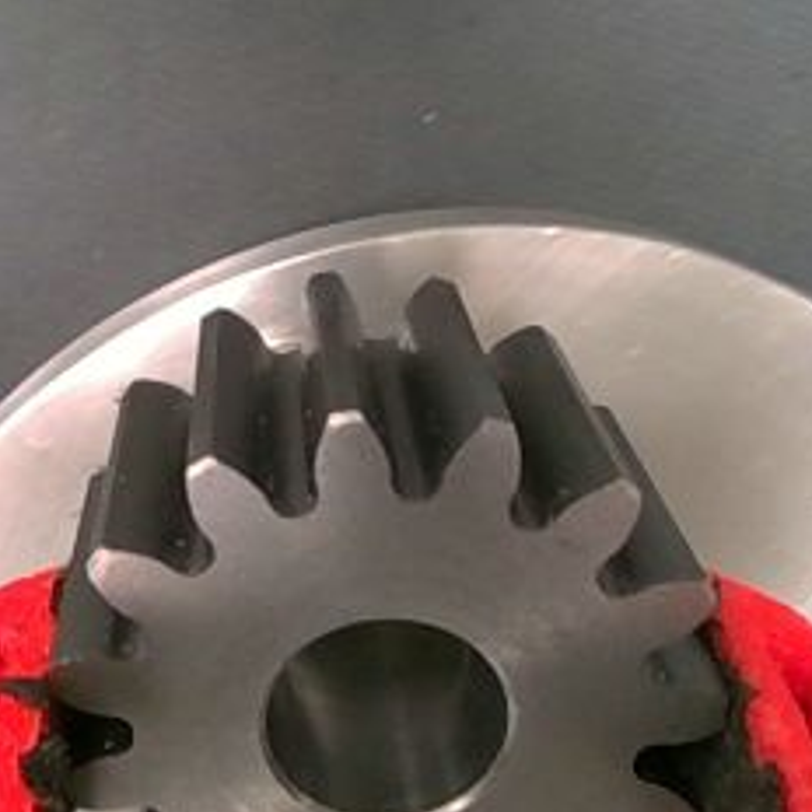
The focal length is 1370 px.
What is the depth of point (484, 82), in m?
0.136
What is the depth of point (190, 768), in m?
0.086
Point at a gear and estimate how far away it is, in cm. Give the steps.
Pixel: (383, 600)
Edges: (53, 680), (697, 567)
Span in the image = √((697 − 53)² + (680 − 567)²) = 654 px
Real span ≈ 4.0 cm
Depth = focal length × real span / span in the image = 1370 × 4.0 / 654 = 8.4 cm
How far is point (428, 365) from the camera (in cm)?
8.9
